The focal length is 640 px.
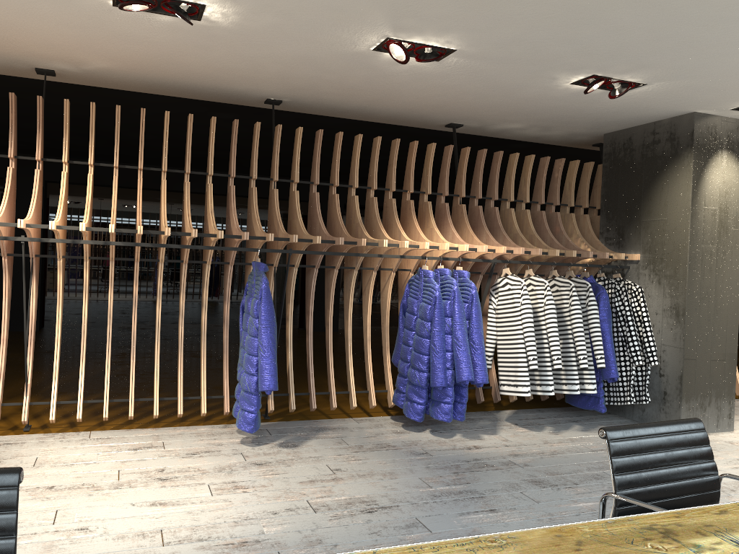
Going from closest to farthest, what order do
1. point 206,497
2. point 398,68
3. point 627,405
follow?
point 206,497 < point 398,68 < point 627,405

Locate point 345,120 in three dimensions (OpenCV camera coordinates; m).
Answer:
(-0.26, -1.59, 6.99)

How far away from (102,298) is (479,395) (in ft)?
25.8

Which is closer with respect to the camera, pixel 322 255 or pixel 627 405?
pixel 322 255

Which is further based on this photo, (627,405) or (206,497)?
(627,405)

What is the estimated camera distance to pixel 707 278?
556 centimetres

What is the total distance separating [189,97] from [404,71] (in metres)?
2.13

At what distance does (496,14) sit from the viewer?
3.55m

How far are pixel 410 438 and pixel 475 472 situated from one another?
850 millimetres

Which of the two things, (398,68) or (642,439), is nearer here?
(642,439)

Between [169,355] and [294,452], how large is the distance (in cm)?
474

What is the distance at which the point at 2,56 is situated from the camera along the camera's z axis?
15.5 feet

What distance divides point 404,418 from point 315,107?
9.64 feet

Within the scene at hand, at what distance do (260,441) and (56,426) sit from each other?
1.64 m

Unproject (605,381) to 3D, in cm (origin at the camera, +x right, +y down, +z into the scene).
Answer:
(214, 106, 582)

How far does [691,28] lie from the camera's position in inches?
143

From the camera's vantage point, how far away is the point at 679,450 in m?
2.20

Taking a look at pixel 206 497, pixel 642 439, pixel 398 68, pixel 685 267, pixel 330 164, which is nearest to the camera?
pixel 642 439

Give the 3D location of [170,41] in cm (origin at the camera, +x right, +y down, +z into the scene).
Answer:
(-132, -149, 424)

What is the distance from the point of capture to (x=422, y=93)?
526 cm

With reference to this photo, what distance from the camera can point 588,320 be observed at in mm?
5521

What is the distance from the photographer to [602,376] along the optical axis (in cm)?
558

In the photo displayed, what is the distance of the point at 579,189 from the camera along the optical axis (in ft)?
22.2
